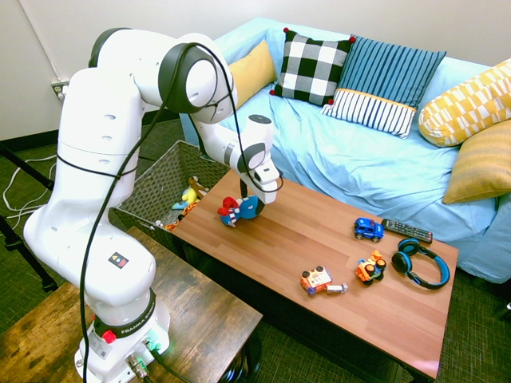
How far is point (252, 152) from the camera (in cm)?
83.8
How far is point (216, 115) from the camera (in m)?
0.63
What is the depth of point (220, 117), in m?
0.64
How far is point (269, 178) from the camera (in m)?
0.94
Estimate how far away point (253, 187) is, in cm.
102.9
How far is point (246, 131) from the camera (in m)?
0.86
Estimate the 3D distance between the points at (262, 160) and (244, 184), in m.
0.23
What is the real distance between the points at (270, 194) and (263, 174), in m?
0.07
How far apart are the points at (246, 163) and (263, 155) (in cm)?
6.4
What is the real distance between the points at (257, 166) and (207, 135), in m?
0.16
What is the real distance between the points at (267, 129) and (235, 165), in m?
0.13
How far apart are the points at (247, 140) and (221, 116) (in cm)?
21.4
